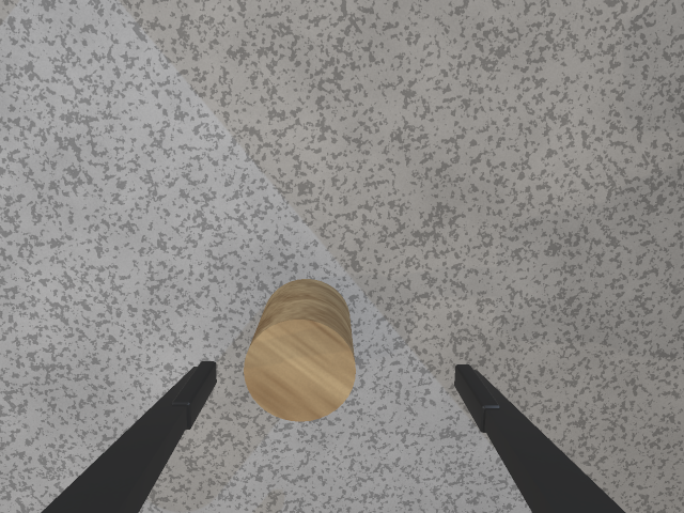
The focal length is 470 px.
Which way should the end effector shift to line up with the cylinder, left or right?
The lateral correction needed for the cylinder is to the left.
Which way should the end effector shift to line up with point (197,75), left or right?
The lateral correction needed for point (197,75) is to the left.
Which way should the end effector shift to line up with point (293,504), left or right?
The lateral correction needed for point (293,504) is to the left.
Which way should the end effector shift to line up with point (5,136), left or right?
The lateral correction needed for point (5,136) is to the left.
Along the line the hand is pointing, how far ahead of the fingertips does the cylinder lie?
The forward offset of the cylinder from the gripper's fingertips along the tool axis is 0.01m.
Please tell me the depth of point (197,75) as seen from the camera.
From the lens, point (197,75) is about 0.20m away.
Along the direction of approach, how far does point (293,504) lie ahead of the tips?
The remaining forward travel before the fingers are even with point (293,504) is 0.07m.
